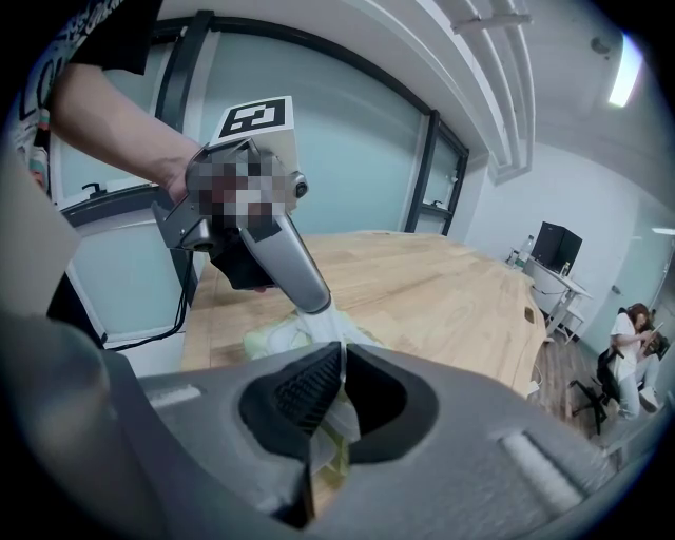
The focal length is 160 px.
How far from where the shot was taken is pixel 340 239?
585mm

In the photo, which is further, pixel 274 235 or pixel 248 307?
pixel 248 307

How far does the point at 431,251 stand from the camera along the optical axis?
0.645 m

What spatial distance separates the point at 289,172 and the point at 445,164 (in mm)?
2079

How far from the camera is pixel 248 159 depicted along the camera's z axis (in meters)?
0.091

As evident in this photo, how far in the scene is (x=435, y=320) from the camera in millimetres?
251

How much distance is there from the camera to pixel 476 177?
1.468 meters

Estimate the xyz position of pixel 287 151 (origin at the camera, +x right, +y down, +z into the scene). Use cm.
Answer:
(-4.5, -9.5, 11.4)

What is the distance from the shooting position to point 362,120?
81.8 cm

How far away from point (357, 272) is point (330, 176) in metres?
0.784

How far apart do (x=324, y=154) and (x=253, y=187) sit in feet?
3.083

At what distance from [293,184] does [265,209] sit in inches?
2.68

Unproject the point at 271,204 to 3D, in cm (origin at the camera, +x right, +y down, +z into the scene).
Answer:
(-4.5, -4.0, 9.6)

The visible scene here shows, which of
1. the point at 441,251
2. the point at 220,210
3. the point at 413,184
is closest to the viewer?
the point at 220,210

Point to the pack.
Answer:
(272, 341)

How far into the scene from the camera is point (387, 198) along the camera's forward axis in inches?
48.48

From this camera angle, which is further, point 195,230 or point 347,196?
point 347,196

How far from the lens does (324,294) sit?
109 mm
